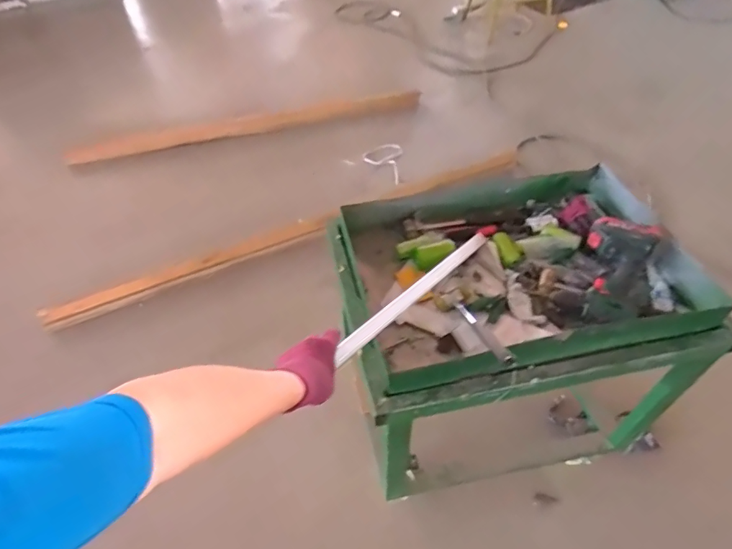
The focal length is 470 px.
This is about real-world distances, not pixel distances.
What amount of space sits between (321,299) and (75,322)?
970 millimetres

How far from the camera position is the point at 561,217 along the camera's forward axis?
1.164 m

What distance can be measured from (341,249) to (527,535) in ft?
3.014

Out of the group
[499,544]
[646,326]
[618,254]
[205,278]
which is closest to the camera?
[646,326]

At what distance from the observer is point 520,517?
131.3cm

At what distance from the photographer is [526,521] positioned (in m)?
1.306

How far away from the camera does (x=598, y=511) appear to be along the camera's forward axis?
1266 mm

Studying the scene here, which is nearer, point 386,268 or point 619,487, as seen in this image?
point 386,268

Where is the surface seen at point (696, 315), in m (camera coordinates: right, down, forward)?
(0.605, 0.076, 0.903)

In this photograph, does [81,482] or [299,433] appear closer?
[81,482]

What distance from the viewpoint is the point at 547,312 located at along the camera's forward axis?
1.000m

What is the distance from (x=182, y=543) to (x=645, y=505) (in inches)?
47.93

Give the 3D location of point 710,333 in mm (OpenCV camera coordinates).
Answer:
(645, 110, 926)

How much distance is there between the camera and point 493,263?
1081mm

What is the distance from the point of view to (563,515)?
50.80 inches

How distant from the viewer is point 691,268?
39.14 inches

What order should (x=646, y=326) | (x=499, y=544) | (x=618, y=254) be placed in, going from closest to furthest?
(x=646, y=326) < (x=618, y=254) < (x=499, y=544)

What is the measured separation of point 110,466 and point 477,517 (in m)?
1.227

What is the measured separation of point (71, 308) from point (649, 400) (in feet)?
6.268

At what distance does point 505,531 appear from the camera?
128.7 centimetres

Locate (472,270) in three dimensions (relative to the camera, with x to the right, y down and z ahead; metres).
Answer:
(0.238, -0.009, 1.072)

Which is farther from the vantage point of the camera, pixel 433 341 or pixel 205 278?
pixel 205 278

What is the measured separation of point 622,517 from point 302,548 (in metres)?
0.844
